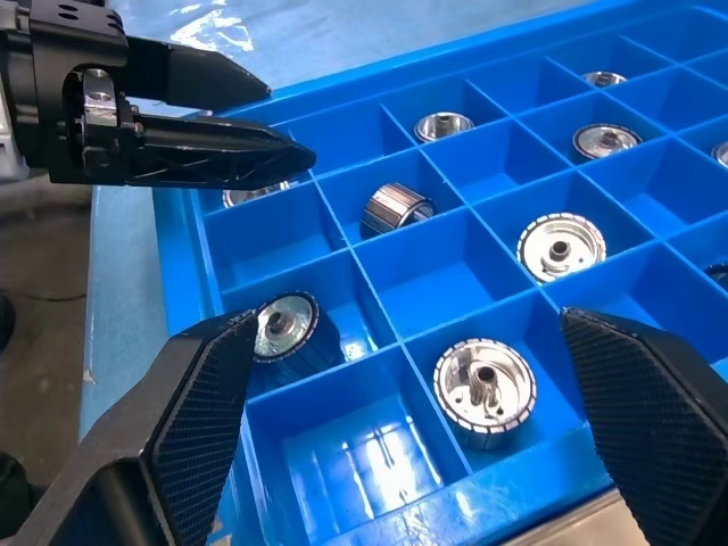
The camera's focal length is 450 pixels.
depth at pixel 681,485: 0.06 meters
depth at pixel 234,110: 0.23 meters
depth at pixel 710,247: 0.19 meters
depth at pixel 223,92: 0.23 meters
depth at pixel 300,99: 0.24 meters
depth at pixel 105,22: 0.16 meters
